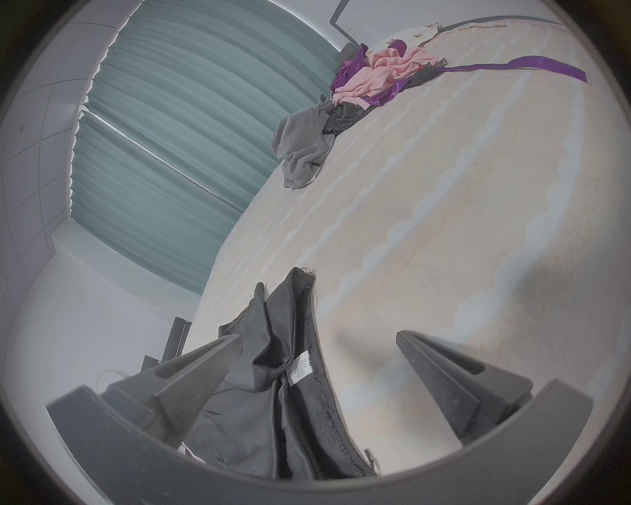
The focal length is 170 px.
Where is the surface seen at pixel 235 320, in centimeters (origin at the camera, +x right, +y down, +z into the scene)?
(-13.5, 11.3, 26.1)

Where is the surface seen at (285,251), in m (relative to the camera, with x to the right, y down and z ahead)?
(-0.047, -0.003, 0.263)

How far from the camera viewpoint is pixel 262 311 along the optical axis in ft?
0.62

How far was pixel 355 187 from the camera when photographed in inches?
7.84

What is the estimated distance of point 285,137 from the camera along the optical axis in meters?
0.34

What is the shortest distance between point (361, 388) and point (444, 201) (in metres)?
0.14

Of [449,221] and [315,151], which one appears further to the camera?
[315,151]

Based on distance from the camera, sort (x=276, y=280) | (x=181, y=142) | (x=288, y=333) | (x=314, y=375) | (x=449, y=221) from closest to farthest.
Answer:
(x=449, y=221) < (x=314, y=375) < (x=288, y=333) < (x=276, y=280) < (x=181, y=142)

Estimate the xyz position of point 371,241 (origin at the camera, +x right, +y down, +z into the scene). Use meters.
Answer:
(0.048, -0.010, 0.140)

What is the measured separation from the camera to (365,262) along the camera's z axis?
0.443ft

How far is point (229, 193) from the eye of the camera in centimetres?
150.1

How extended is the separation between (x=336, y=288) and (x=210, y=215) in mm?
1876

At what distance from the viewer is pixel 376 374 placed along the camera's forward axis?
0.277ft

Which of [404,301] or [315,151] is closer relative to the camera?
[404,301]

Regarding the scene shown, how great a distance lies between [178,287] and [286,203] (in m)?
2.64

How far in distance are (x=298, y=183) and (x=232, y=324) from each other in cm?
29.5

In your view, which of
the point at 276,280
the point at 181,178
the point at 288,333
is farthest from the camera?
the point at 181,178

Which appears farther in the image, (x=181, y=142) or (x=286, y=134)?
(x=181, y=142)

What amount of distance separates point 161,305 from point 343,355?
2698mm

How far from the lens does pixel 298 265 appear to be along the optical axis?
21.3 cm

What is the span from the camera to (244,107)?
1060mm

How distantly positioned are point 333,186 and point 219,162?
155.8 centimetres

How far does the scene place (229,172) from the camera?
138.2 centimetres
